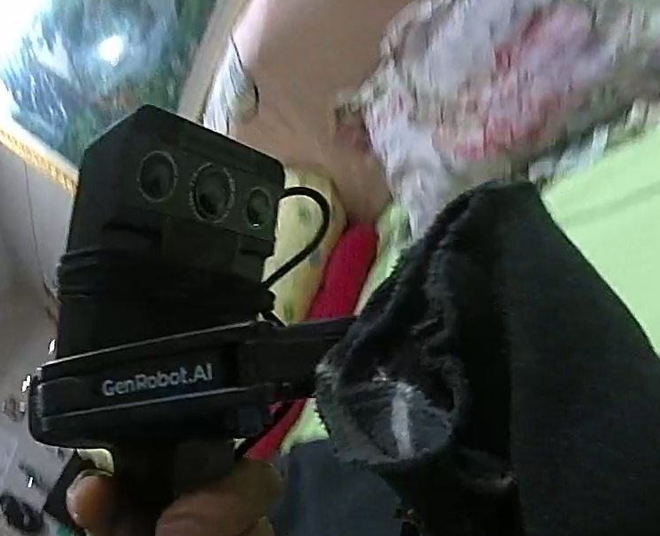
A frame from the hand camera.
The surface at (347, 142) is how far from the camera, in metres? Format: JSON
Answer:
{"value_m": 0.708}
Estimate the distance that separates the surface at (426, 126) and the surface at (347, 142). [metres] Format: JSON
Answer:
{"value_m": 0.193}
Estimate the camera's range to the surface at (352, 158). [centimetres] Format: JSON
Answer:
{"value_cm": 72.6}
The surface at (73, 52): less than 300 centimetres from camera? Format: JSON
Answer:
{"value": true}
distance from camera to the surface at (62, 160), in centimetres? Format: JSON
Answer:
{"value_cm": 147.6}
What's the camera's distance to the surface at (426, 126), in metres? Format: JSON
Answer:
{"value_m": 0.530}
